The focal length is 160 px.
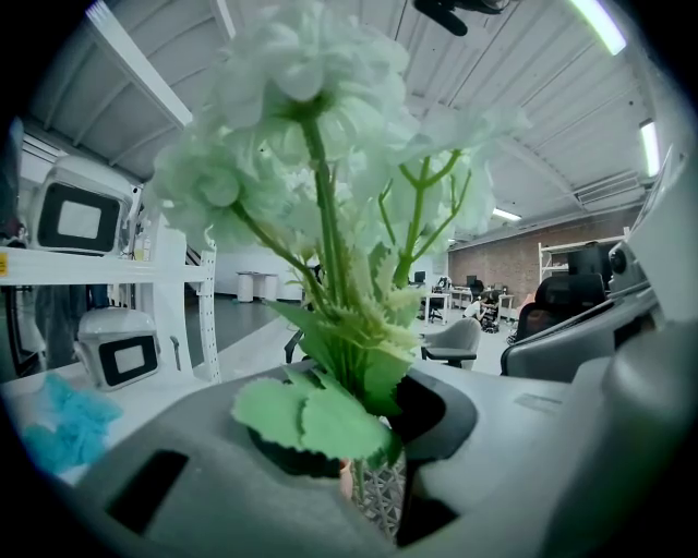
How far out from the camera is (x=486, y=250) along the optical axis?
4419 millimetres

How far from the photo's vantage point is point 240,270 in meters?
3.732

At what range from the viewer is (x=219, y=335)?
151.1 centimetres

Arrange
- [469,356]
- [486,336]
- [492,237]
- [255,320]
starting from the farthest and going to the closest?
1. [492,237]
2. [486,336]
3. [255,320]
4. [469,356]

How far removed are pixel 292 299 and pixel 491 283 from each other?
5.824 meters

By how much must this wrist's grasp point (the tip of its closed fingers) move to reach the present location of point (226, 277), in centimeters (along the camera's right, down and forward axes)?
(-323.9, -0.5, 356.4)

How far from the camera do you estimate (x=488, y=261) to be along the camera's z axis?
4378mm

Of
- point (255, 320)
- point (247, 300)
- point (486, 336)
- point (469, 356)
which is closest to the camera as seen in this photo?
point (469, 356)

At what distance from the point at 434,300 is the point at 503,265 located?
2.649 m

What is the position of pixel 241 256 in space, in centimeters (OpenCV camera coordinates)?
(-279.4, -48.3, 374.1)

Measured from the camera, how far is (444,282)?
379.7 centimetres

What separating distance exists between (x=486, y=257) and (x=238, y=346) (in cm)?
643.7

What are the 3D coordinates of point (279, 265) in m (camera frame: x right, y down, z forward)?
(-1.767, -0.253, 3.885)

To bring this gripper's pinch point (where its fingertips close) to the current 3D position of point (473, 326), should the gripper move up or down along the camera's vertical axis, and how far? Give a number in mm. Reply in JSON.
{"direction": "down", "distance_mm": 265}

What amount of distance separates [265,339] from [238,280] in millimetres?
2337

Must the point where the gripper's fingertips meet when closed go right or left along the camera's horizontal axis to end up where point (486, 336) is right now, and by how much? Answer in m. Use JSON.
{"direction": "right", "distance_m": 2.755}

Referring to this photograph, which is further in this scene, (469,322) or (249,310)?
(249,310)

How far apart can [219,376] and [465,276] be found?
20.761 feet

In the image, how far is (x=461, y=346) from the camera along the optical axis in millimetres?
885

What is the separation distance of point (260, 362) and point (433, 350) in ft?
6.067

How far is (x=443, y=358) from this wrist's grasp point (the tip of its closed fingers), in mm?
662

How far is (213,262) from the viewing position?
0.485m

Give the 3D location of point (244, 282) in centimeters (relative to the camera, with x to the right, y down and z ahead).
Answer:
(-253.6, 17.5, 353.5)

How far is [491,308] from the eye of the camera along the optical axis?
3.302m

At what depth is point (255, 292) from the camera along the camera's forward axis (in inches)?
147.93

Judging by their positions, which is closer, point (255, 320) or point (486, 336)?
point (255, 320)

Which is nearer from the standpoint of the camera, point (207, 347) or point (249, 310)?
point (207, 347)
